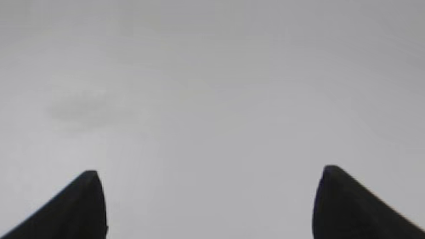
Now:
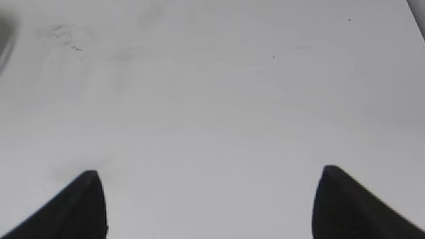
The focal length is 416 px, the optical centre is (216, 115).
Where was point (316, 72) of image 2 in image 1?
[344, 0]
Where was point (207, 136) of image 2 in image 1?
[217, 74]
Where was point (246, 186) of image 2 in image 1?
[255, 132]
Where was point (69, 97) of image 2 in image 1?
[67, 21]
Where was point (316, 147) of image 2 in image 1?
[334, 91]
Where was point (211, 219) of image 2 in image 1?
[216, 166]
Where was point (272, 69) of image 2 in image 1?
out of view
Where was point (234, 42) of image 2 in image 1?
out of view
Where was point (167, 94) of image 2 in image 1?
[175, 22]
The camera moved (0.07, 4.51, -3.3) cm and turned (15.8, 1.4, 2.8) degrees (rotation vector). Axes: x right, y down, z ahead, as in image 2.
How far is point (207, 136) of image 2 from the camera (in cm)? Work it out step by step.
Match in image 1: (217, 74)
Lens distortion: small
Corrected for the turn = (217, 74) rotated by (-15.8, -1.4, -2.8) degrees = (208, 190)
Disparity in y = 190 - 136 = 54 px
Pixels from centre = 190 - 115 = 75 px
Depth = (focal length * move down - pixels from centre * move ahead) / disparity = (416 * 4.51 - 75 * (-3.3)) / 54 = (1876.16 - (-247.5)) / 54 = 2123.66 / 54 = 39.3 cm
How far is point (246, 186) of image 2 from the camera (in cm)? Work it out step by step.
Match in image 1: (255, 132)
Lens distortion: small
Corrected for the turn = (255, 132) rotated by (-15.8, -1.4, -2.8) degrees = (250, 249)
Disparity in y = 249 - 186 = 63 px
Pixels from centre = 249 - 115 = 134 px
Depth = (focal length * move down - pixels from centre * move ahead) / disparity = (416 * 4.51 - 134 * (-3.3)) / 63 = (1876.16 - (-442.2)) / 63 = 2318.36 / 63 = 36.8 cm
